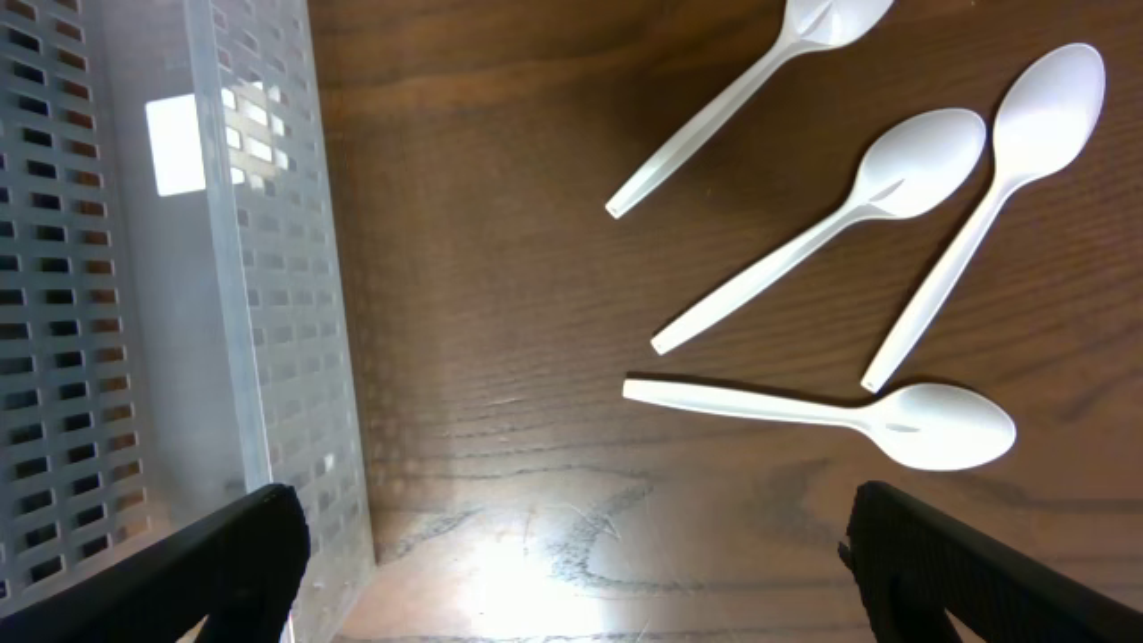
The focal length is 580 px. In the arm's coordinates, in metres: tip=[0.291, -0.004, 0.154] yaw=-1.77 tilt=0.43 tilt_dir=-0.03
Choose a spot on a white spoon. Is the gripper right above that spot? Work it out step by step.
White spoon: pixel (1054, 100)
Spot straight below the gripper: (595, 396)
Offset right in the image ≈ 0.188 m
Offset up in the image ≈ 0.127 m
Image right, in the arm's axes = (cos(yaw), sin(yaw)) = (cos(-1.77), sin(-1.77)) = (-0.198, -0.980)
Image up, in the arm's axes = (-sin(yaw), cos(yaw)) = (0.980, -0.198)
Move = offset right × image right + offset up × image up = 0.188 × (-0.198, -0.980) + 0.127 × (0.980, -0.198) = (0.087, -0.209) m
Target = tip + move = (0.291, -0.004) + (0.087, -0.209) = (0.378, -0.213) m
Length of the move = √(0.087² + (-0.209)²) = 0.226 m
Lined up (within 0.02 m)? 0.226 ≥ 0.02, so no
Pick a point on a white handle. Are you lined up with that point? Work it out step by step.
White handle: pixel (938, 284)
Spot straight below the gripper: (595, 396)
Offset right in the image ≈ 0.145 m
Offset up in the image ≈ 0.051 m
Image right, in the arm's axes = (cos(yaw), sin(yaw)) = (cos(-1.77), sin(-1.77)) = (-0.198, -0.980)
Image up, in the arm's axes = (-sin(yaw), cos(yaw)) = (0.980, -0.198)
Move = offset right × image right + offset up × image up = 0.145 × (-0.198, -0.980) + 0.051 × (0.980, -0.198) = (0.021, -0.152) m
Target = tip + move = (0.291, -0.004) + (0.021, -0.152) = (0.312, -0.156) m
Length of the move = √(0.021² + (-0.152)²) = 0.153 m
Lined up (within 0.02 m)? 0.153 ≥ 0.02, so no
